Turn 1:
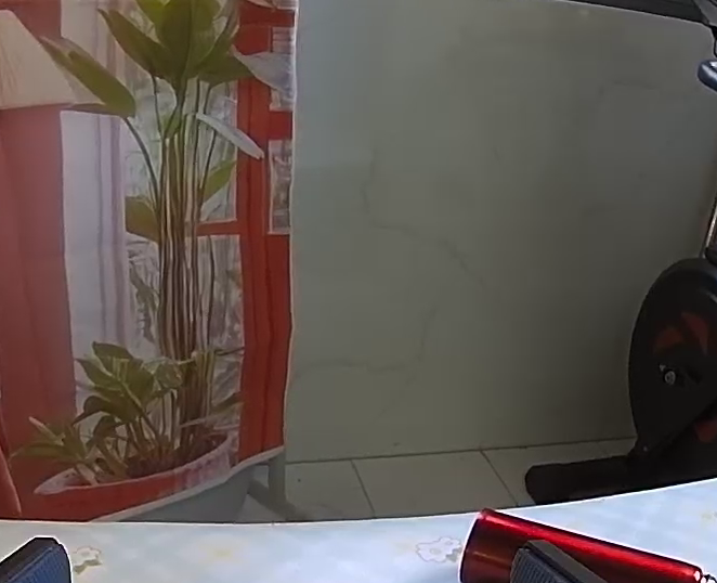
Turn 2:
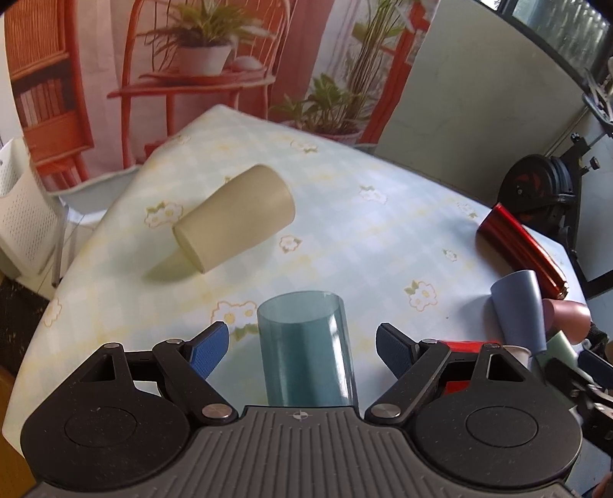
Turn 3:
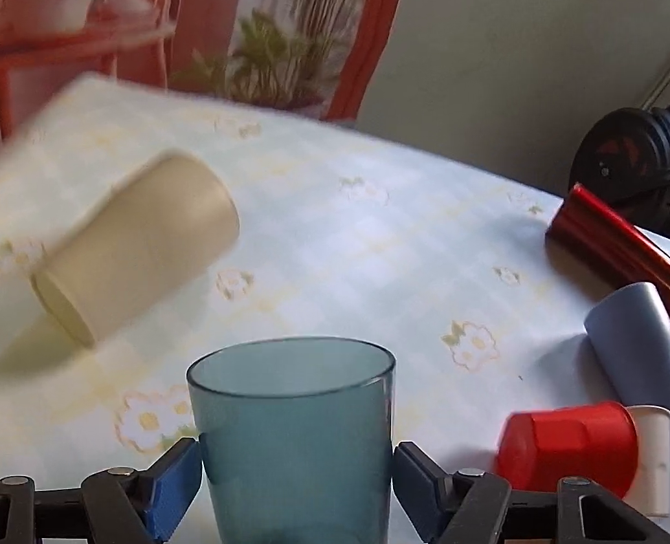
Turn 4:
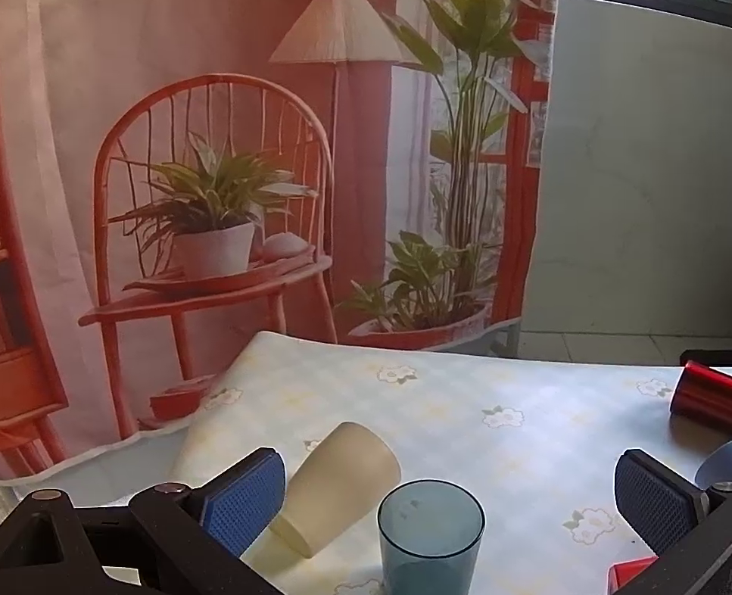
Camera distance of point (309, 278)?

1.02 m.

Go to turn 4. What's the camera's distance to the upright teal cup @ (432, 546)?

0.33 m.

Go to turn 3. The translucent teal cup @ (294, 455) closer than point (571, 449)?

Yes.

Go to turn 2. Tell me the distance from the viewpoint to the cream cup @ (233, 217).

0.23 m.

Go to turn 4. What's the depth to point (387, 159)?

0.99 m.

